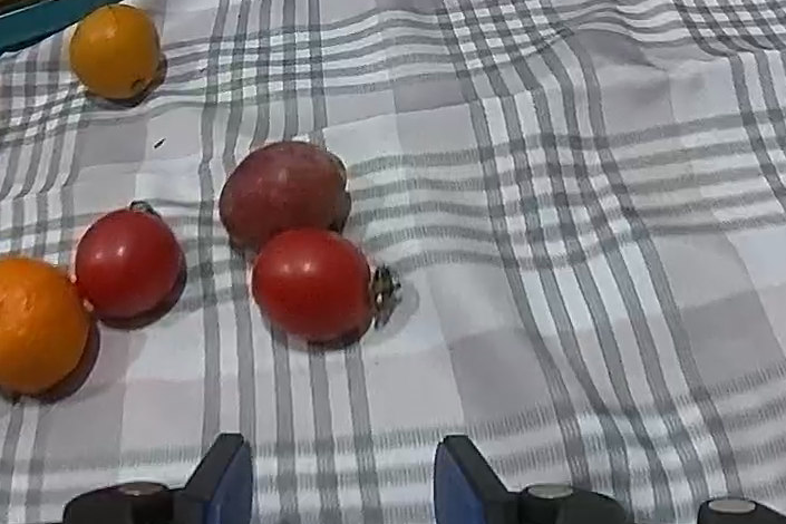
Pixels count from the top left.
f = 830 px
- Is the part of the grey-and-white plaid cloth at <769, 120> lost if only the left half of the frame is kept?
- Yes.
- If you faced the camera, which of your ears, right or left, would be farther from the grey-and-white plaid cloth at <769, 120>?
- Right.
